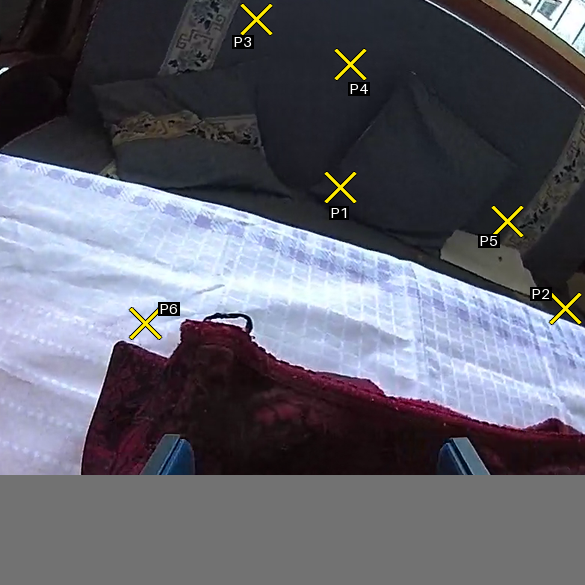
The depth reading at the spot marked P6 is 0.254 meters.
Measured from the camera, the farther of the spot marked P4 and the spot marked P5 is the spot marked P5.
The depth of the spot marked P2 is 1.231 meters.
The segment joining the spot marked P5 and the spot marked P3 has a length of 0.845 meters.
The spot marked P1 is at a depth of 1.072 meters.
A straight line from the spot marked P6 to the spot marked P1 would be 0.857 meters long.
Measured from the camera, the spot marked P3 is 0.990 meters away.
